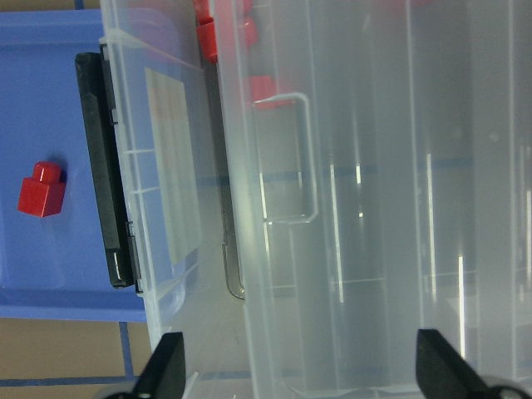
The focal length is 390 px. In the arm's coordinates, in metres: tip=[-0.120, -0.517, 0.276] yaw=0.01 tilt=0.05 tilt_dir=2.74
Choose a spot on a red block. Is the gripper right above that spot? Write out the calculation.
Red block: at (43, 190)
Where the gripper would land: (291, 228)
Error right in the picture ≈ -0.270 m
Error up in the picture ≈ 0.050 m
Picture right, in the arm's axes = (cos(yaw), sin(yaw)) = (cos(0.01), sin(0.01)) = (1.000, 0.010)
Picture up, in the arm's axes = (-sin(yaw), cos(yaw)) = (-0.010, 1.000)
Move = error right × picture right + error up × picture up = -0.270 × (1.000, 0.010) + 0.050 × (-0.010, 1.000) = (-0.271, 0.047) m
Goal = tip + move = (-0.120, -0.517) + (-0.271, 0.047) = (-0.391, -0.470) m
Length of the move = √((-0.271)² + 0.047²) = 0.275 m
Lined up (within 0.02 m)? 0.275 ≥ 0.02, so no
